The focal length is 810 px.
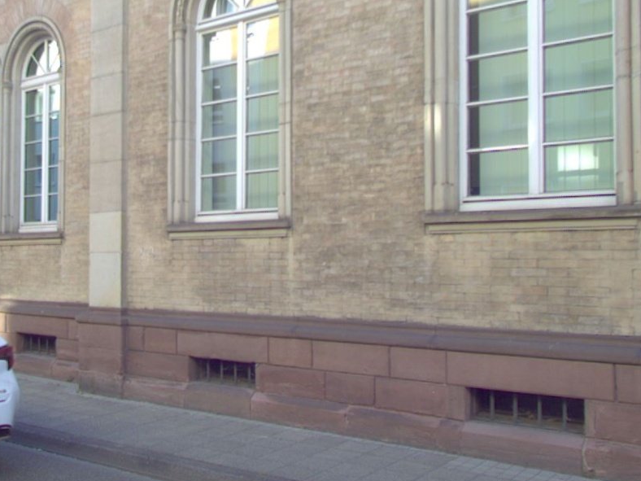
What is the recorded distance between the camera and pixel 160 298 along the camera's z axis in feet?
27.3

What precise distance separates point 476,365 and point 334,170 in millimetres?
1987

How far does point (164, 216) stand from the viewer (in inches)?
327

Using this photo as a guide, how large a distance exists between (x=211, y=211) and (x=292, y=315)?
1526 mm

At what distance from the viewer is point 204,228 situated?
26.1 feet

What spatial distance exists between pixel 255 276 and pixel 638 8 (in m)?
3.69

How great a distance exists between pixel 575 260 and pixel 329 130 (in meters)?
2.28

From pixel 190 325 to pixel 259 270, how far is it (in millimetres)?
945

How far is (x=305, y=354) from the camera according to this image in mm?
7222

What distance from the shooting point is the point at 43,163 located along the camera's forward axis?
10.3 m

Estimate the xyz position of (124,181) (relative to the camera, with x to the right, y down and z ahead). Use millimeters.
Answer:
(-2123, -621, 8613)

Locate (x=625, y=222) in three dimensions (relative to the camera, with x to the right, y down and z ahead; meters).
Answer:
(2.01, -0.12, 5.97)

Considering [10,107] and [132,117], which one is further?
[10,107]

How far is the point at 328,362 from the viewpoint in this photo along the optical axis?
7.08 metres

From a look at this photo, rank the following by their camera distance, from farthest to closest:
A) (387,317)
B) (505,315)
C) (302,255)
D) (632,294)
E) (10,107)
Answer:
1. (10,107)
2. (302,255)
3. (387,317)
4. (505,315)
5. (632,294)

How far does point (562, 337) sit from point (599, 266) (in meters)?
0.54

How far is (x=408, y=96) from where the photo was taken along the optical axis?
6.84 meters

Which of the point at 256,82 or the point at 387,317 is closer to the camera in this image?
the point at 387,317

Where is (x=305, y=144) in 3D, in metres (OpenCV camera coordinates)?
(-0.15, -0.83, 7.34)

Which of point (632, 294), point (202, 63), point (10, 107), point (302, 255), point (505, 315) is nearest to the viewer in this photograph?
point (632, 294)

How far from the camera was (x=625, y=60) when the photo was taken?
5994 mm

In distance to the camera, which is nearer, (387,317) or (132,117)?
(387,317)

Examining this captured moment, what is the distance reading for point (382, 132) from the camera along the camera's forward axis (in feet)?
22.9
